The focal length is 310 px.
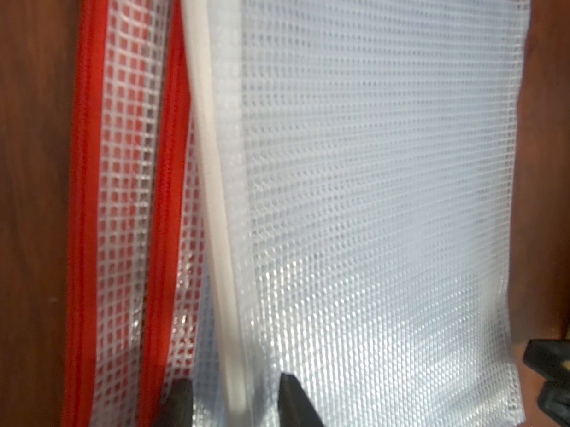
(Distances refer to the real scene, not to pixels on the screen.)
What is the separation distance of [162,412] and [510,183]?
197 mm

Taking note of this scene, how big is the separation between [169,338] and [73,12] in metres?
0.085

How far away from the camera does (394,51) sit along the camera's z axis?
0.120 m

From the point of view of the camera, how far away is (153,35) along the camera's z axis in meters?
0.076

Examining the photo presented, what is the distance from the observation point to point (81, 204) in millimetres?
70

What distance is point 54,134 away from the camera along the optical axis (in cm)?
6.9

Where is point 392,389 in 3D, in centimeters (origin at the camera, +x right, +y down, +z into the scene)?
(4.5, 7.2, 14.5)

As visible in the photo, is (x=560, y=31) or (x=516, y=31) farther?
(x=560, y=31)

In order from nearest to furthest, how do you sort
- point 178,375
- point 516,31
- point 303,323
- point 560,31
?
point 178,375 → point 303,323 → point 516,31 → point 560,31

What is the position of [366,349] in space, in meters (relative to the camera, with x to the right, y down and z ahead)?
(0.031, 0.051, 0.132)

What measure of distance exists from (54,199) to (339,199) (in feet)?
0.286

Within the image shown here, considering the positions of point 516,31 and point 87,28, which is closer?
point 87,28

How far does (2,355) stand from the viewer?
6.8 centimetres

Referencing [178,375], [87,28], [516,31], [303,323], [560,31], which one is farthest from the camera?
[560,31]

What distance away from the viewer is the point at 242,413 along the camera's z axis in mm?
96

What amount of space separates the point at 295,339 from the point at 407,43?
111mm

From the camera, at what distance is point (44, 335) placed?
0.072 m

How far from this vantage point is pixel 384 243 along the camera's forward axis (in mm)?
129

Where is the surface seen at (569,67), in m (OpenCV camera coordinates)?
(0.169, -0.083, 0.211)

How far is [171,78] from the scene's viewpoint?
79 mm

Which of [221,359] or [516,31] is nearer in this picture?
[221,359]

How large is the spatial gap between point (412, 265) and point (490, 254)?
6.6 cm

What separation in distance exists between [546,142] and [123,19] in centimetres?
23.4
